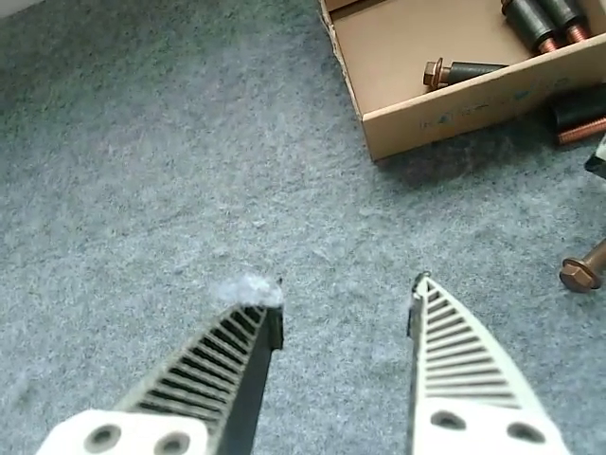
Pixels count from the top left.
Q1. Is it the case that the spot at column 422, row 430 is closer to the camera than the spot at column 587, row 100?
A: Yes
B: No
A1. A: Yes

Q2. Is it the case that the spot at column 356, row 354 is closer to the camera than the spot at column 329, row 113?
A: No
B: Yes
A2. B: Yes

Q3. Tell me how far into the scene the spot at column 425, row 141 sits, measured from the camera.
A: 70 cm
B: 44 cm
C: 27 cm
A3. C: 27 cm

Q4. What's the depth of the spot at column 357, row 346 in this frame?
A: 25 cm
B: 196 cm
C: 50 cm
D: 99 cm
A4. A: 25 cm

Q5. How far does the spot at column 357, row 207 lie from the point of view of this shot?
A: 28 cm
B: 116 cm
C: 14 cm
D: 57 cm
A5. A: 28 cm

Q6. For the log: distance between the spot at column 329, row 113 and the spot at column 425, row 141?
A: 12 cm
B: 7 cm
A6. B: 7 cm

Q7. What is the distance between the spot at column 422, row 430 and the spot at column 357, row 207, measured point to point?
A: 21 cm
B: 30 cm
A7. A: 21 cm

